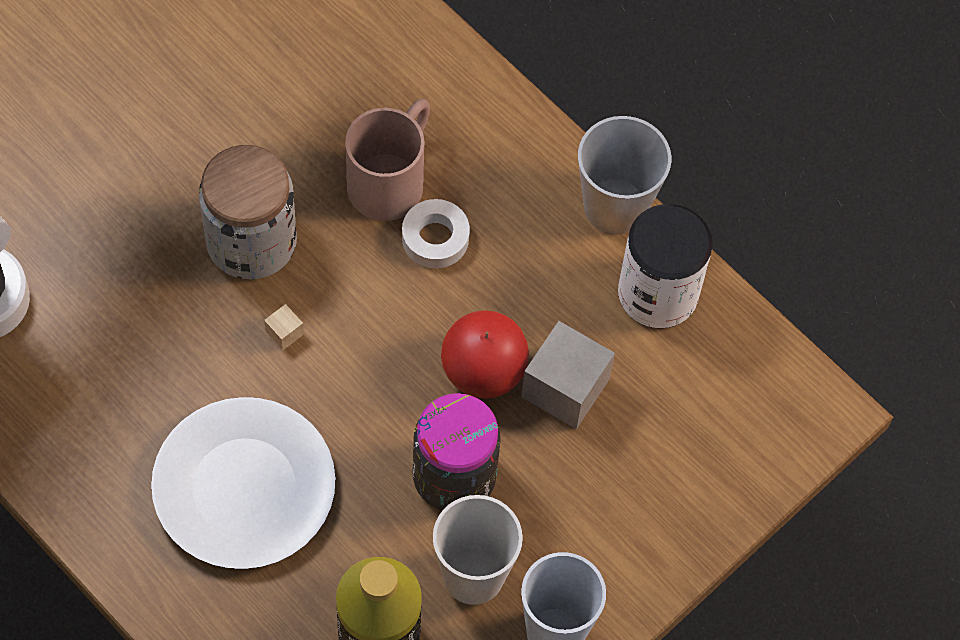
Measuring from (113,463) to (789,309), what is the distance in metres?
1.044

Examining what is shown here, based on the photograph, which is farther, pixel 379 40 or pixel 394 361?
pixel 379 40

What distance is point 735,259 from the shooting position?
2.912 meters

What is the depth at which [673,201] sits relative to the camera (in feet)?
9.654

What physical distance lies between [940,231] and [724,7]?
402mm

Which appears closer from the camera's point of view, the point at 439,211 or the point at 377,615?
the point at 377,615

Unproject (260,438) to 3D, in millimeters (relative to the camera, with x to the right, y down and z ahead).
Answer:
(-194, 105, 2127)

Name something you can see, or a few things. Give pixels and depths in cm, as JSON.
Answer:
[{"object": "cup", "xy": [621, 171], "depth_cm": 223.9}]

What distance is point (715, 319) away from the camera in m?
2.197

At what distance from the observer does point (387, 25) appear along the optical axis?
2317 millimetres

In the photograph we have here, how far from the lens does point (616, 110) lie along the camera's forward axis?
299.4 cm

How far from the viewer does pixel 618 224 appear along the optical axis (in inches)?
86.78

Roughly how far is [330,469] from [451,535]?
132 mm

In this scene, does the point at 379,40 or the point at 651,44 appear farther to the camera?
the point at 651,44

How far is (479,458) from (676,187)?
3.294 feet

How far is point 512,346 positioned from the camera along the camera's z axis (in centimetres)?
210.6

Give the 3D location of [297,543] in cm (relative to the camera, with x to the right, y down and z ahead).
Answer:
(-15.7, 19.3, 207.7)

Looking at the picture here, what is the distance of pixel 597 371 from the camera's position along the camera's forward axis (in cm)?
210.8
